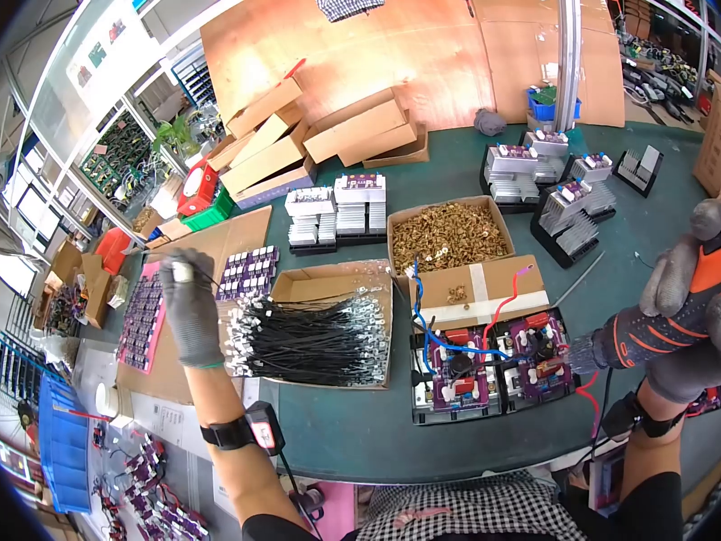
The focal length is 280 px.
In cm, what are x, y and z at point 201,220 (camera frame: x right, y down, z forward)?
(-51.4, -15.4, 77.7)

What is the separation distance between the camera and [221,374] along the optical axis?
0.295 meters

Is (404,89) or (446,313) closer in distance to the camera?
(446,313)

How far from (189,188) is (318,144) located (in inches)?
19.55

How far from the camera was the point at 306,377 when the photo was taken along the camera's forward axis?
430 mm

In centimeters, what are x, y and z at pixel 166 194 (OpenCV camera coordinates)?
(-65.9, -24.8, 74.2)

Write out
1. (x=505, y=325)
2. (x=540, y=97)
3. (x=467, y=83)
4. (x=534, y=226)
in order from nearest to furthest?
(x=505, y=325)
(x=534, y=226)
(x=540, y=97)
(x=467, y=83)

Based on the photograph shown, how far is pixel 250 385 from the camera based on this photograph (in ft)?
1.582

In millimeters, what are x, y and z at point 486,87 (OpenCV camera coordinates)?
(356, -521, 607)

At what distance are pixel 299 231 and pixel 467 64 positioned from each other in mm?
657

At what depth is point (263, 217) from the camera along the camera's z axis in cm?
72.5

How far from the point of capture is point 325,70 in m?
0.666

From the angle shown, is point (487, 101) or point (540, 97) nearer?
point (540, 97)

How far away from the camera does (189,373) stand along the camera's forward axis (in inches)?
10.79

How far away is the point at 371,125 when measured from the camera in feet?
1.959

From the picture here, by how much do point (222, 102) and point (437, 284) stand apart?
0.933m

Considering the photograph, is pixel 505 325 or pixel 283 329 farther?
pixel 283 329

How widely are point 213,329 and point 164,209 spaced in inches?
28.55

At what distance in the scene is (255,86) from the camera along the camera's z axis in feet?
2.335

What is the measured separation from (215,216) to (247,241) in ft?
0.601

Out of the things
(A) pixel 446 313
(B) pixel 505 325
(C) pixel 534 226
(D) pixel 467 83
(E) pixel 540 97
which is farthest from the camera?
(D) pixel 467 83

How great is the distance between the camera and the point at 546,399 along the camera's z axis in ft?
0.807

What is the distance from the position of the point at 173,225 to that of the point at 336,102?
26.74 inches
